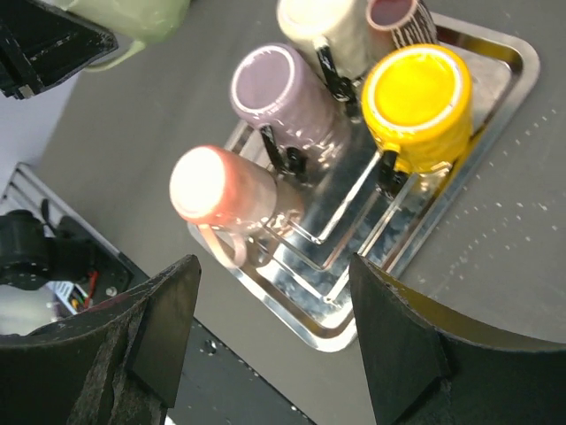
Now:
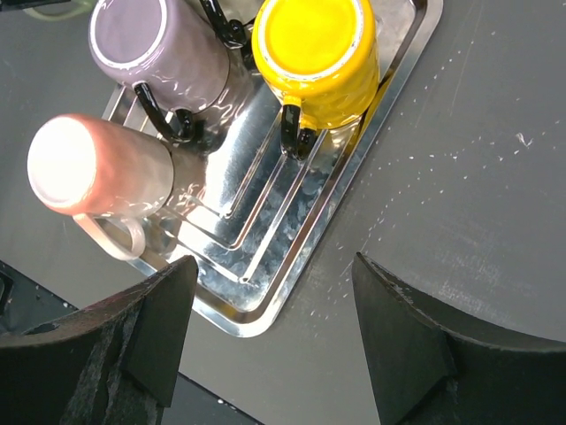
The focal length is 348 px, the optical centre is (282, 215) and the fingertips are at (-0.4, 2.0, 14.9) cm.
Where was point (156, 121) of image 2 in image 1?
[272, 155]
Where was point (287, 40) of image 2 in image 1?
[393, 97]
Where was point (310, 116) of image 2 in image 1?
[404, 160]
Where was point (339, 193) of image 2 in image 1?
[425, 230]
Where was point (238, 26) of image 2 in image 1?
[346, 82]
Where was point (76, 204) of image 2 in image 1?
[203, 216]
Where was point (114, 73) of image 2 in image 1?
[246, 116]
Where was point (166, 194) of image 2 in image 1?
[268, 216]
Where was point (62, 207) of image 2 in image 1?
[191, 217]
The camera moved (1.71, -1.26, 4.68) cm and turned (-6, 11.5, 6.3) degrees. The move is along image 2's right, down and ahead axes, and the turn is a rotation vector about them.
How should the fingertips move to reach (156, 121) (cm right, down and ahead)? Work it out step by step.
Match in image 1: (272, 155)
Lens distortion: small
Without the rotation = (272, 155) rotated by (6, -11.5, -6.3) degrees = (191, 120)
Parallax in x = 191 - 156 = 35 px
Pixels from centre = 191 - 282 = -91 px
Depth = (focal length * move right - pixels from centre * move ahead) / parallax = (348 * 1.71 - (-91) * 4.68) / 35 = (595.08 - (-425.88)) / 35 = 1020.96 / 35 = 29.2 cm
Right of the camera = (x - centre x) * depth / focal length = (156 - 282) * 29.2 / 348 = -10.6 cm
Down from the camera = (y - centre y) * depth / focal length = (121 - 215) * 29.2 / 348 = -7.9 cm
From the fingertips = (right, down, depth) - fingertips = (-10.6, -7.9, 29.2) - (-0.4, 2.0, 14.9) = (-10.2, -9.9, 14.3) cm
Between the fingers? no
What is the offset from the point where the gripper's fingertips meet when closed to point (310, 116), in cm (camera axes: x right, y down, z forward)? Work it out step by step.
Match in image 1: (404, 160)
Lens distortion: small, but the parallax is too slight for a reliable depth
Estimated depth ≈ 26.7 cm
Right of the camera = (x - centre x) * depth / focal length = (310 - 282) * 26.7 / 348 = 2.1 cm
Down from the camera = (y - centre y) * depth / focal length = (116 - 215) * 26.7 / 348 = -7.6 cm
From the fingertips = (right, down, depth) - fingertips = (2.1, -7.6, 26.7) - (-0.4, 2.0, 14.9) = (2.5, -9.6, 11.8) cm
Between the fingers? no
